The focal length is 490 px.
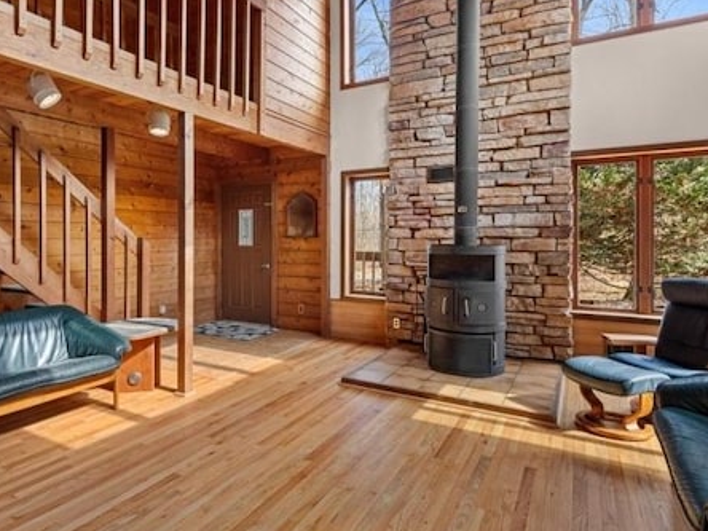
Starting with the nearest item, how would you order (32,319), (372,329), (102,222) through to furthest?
(32,319), (102,222), (372,329)

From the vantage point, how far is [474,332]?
170 inches

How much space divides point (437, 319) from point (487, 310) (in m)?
0.43

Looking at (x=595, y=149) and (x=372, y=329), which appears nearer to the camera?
(x=595, y=149)

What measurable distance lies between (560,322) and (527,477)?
8.22 feet

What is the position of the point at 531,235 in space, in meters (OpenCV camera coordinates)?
(1.70, -0.30, 4.94)

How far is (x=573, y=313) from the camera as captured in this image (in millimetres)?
4918

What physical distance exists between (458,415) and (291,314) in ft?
10.6

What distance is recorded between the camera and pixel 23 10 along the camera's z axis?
7.71 feet

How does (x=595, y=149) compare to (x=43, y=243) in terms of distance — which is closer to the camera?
(x=43, y=243)

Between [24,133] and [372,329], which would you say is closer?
[24,133]

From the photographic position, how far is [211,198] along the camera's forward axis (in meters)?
6.76

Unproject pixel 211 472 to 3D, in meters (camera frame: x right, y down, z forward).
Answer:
(-0.76, 1.10, 2.56)

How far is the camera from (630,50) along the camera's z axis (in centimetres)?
455

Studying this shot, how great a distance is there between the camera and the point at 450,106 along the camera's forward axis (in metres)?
5.21

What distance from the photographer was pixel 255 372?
4.40 metres

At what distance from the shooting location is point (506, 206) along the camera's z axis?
5030 mm

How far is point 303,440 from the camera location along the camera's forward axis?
302 cm

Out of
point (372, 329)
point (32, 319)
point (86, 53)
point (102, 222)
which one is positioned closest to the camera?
point (86, 53)

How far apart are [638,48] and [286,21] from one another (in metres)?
3.28

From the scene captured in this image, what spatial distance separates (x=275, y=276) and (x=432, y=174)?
2.47m

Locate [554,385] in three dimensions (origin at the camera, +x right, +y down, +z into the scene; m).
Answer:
(1.59, 0.96, 4.18)

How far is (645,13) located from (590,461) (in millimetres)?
3910
